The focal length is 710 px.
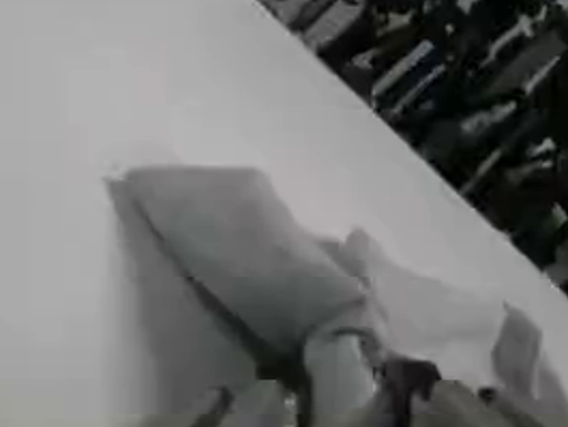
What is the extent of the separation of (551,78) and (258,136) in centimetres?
121.0

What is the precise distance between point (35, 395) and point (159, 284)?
7.2 cm

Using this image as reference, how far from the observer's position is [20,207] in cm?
20.4

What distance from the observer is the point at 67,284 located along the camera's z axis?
20.0 cm

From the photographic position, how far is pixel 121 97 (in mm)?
290

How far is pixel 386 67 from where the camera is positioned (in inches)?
49.26

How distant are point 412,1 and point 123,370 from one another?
94.1 cm

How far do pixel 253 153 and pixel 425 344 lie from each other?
0.446 ft

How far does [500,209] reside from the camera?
4.858ft

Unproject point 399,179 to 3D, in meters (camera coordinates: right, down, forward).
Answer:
(0.095, -0.028, 0.580)

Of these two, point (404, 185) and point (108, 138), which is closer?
point (108, 138)

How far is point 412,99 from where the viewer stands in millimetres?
1487

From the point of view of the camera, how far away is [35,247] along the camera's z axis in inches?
7.81

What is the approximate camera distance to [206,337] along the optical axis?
0.778ft

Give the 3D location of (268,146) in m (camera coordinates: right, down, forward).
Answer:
(-0.008, -0.036, 0.388)

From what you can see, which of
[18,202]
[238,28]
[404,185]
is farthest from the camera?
[404,185]

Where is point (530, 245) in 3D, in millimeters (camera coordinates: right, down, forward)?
(563, 73, 1601)

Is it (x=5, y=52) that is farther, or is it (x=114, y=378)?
(x=5, y=52)

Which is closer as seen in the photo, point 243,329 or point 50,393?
point 50,393

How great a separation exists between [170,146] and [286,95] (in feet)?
0.632

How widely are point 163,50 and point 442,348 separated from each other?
0.718 ft

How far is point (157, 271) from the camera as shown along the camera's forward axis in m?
0.239

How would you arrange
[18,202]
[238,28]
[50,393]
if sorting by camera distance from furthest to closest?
[238,28]
[18,202]
[50,393]
